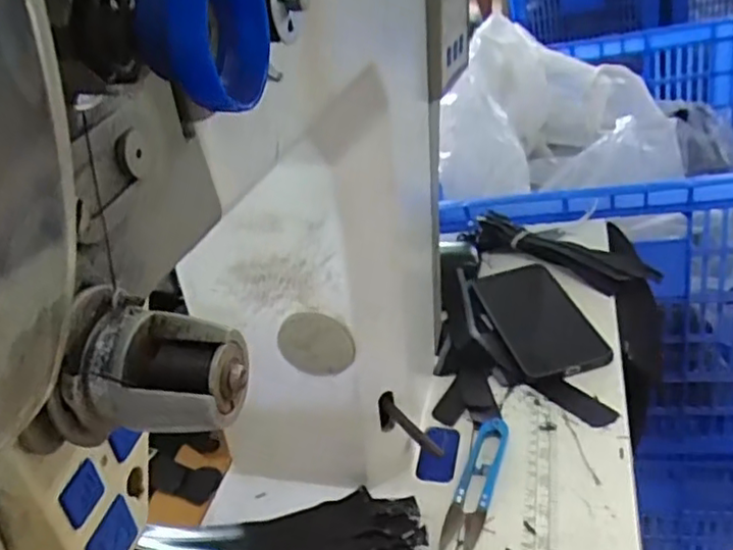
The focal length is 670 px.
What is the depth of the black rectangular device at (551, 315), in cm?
60.3
